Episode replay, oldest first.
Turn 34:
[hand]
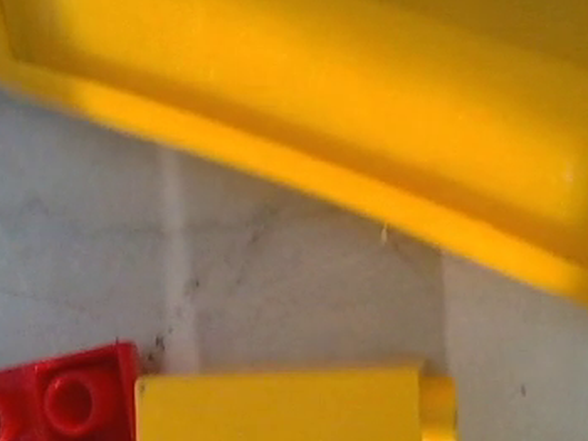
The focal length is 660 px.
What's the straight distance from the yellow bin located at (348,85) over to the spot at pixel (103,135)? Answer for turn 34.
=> Roughly 69 millimetres.
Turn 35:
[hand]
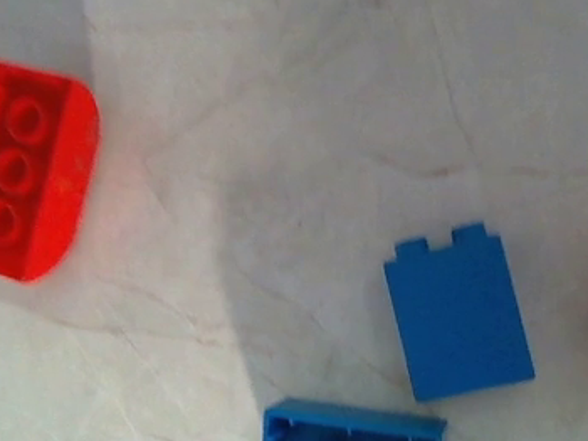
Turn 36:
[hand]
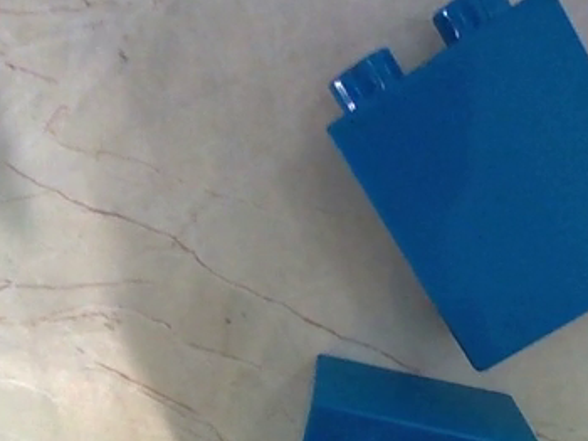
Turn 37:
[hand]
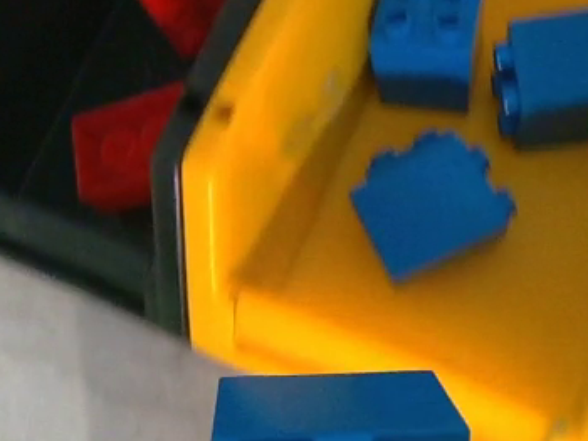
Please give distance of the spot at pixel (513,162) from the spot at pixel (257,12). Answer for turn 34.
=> Roughly 33 millimetres.
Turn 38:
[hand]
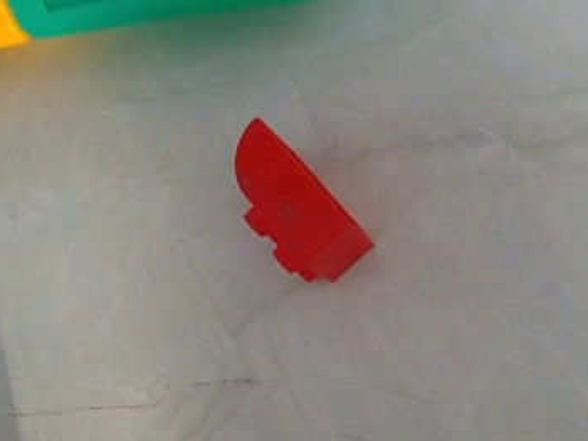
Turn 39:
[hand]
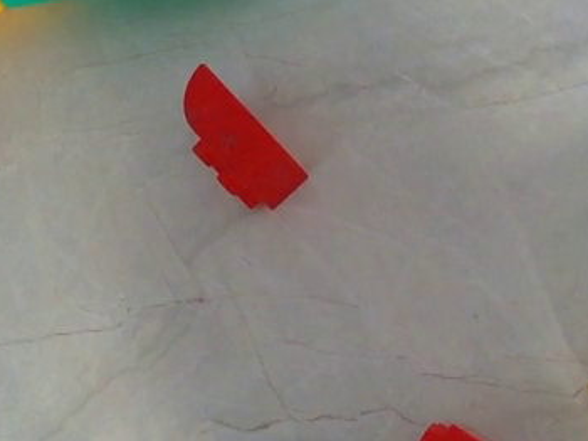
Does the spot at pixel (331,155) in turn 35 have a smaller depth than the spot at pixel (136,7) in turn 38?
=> Yep.
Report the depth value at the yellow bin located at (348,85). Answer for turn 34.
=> Roughly 77 millimetres.
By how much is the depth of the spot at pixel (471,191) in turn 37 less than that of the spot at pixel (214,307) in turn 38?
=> 39 millimetres.
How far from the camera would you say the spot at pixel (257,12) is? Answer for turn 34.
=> Roughly 77 millimetres.
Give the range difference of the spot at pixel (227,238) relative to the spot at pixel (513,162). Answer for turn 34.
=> Roughly 50 millimetres.
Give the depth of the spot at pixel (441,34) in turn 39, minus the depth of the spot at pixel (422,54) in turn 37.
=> 45 millimetres.
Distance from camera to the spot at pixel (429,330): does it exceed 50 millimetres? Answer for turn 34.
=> Yep.
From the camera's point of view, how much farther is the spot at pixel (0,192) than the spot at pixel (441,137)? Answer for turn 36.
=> Roughly 20 millimetres.
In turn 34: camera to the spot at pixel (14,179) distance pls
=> Roughly 135 millimetres.
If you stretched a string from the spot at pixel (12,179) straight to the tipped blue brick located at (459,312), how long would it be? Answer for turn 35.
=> Roughly 142 millimetres.
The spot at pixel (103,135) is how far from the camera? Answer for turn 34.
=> Roughly 132 millimetres.
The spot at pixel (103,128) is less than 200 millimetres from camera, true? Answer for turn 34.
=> Yep.
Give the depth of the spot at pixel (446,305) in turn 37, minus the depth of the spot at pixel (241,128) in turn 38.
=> -34 millimetres.
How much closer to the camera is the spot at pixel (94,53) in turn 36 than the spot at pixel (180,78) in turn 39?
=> 188 millimetres.
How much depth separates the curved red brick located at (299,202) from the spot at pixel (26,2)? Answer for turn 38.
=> Roughly 51 millimetres.
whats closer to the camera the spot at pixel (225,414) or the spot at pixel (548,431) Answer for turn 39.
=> The spot at pixel (548,431).
